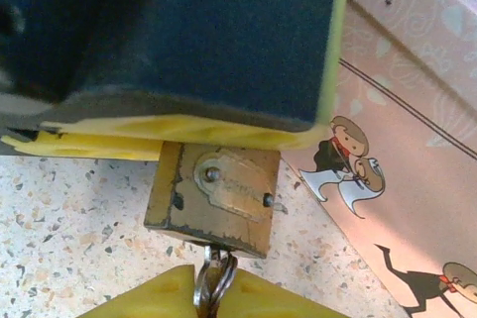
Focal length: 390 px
### How far to the side of the end effector does the pink tin at x=420, y=154 lie, in meters? Number only. Use signs: + is left.
-0.053

### Along the line the hand is pointing, how far ahead of the fingertips does the pink tin at x=420, y=154 lie, in meters? Number only.
0.019

### What translation of the gripper, in its own frame, lands the fingertips on the thin dark metal key at x=211, y=277, in meters? Number only. Positive means left and up and forward.
[0.000, 0.011, -0.007]

### What's the distance from the claw tips to the small brass padlock at x=212, y=196, in meters? Number only.
0.035

